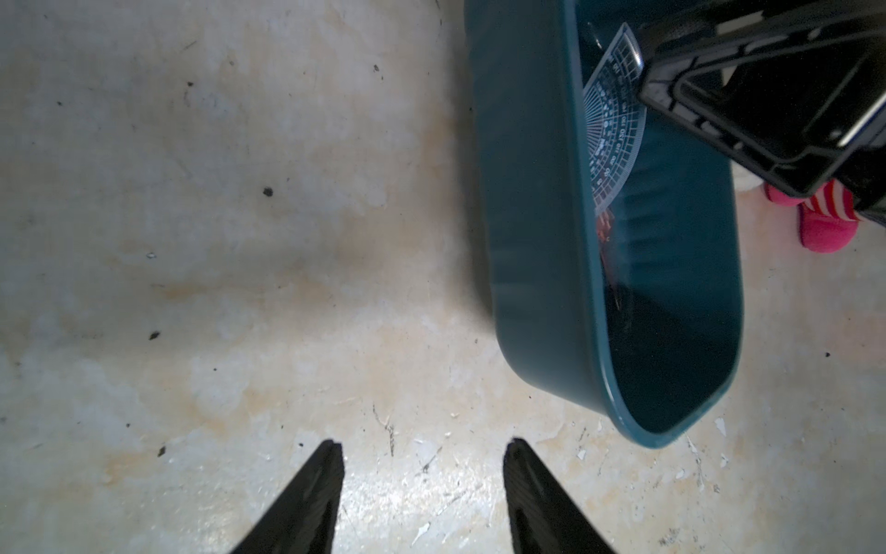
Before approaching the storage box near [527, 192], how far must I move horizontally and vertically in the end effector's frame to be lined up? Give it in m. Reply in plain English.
Aligning the claw with the storage box near [527, 192] in the gripper's frame takes 0.04m to the right and 0.06m up.
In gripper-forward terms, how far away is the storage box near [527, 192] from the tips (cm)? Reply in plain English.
The forward distance from the fingertips along the approach axis to the storage box near [527, 192] is 7cm.
